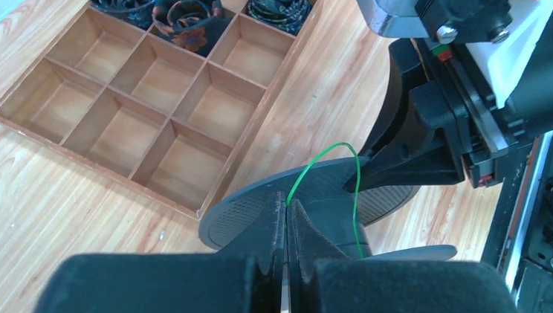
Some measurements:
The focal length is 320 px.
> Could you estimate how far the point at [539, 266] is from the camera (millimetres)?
The camera is 383 millimetres from the point at [539, 266].
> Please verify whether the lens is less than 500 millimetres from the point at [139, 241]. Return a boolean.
True
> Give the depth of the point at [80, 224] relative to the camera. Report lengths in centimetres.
Roughly 36.9 centimetres.
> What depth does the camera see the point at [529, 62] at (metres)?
Depth: 0.138 metres.
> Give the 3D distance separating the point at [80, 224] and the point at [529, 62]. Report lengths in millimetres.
It's about 424 millimetres.
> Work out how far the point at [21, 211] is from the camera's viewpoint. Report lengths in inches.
About 14.6 inches from the camera.
